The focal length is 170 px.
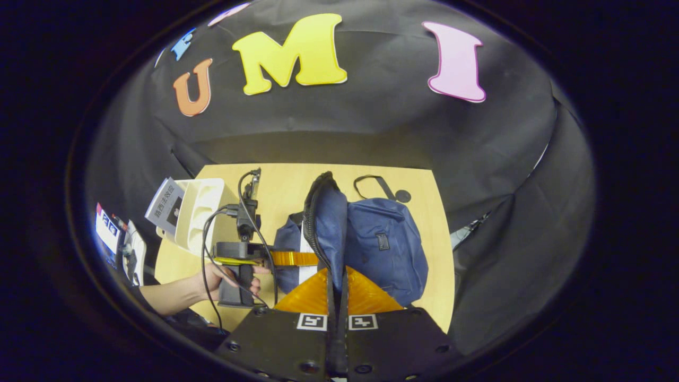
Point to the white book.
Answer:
(306, 247)

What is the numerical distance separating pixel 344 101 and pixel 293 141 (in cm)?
27.1

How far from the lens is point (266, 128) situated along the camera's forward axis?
56.5 cm

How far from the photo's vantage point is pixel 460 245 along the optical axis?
104.3 cm

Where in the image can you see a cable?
(205,248)

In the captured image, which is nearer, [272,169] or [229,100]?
[229,100]

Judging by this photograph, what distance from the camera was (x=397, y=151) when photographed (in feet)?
1.915

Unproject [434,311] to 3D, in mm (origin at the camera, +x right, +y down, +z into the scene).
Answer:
(272, 327, 344)

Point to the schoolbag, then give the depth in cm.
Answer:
(385, 244), 42.2 cm

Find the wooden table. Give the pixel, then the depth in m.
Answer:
(280,181), 0.684 m

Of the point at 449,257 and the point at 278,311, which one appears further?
the point at 449,257

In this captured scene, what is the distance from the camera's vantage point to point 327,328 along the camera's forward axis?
61 mm

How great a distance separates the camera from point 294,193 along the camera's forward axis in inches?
25.09

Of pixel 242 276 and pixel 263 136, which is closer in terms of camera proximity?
pixel 242 276

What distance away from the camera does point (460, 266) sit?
3.009 feet

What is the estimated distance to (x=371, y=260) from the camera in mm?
403

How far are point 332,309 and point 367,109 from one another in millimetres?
556

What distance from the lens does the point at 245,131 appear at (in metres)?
0.590

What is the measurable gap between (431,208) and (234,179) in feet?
2.771

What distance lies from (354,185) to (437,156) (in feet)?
1.136

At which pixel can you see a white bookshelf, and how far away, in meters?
(199, 211), 0.402 meters

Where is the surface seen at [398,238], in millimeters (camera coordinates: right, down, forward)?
(161, 91, 430)
